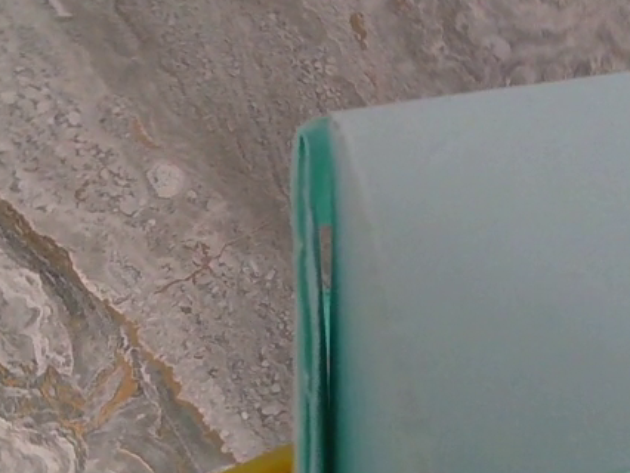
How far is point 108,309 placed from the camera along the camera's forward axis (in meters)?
0.168

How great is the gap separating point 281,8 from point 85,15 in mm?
59

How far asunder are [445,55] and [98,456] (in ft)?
0.585

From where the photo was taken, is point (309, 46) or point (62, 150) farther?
point (309, 46)

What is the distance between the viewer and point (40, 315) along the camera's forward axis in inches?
6.28

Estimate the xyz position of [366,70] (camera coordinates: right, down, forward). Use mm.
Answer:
(18, -57, 200)

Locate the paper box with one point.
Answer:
(558, 288)

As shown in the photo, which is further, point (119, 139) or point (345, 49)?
point (345, 49)

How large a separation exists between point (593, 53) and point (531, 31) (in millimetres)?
38

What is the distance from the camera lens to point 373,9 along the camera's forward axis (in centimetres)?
19.9

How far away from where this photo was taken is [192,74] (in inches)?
6.83

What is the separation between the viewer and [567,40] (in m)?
0.242

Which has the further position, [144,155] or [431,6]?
[431,6]

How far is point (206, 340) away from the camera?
0.595 ft

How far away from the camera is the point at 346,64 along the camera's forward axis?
0.643 feet

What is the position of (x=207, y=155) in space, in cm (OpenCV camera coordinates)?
(-3.2, -2.4, 17.7)

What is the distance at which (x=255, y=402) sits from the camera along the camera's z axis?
19.0cm

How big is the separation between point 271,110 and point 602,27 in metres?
0.162
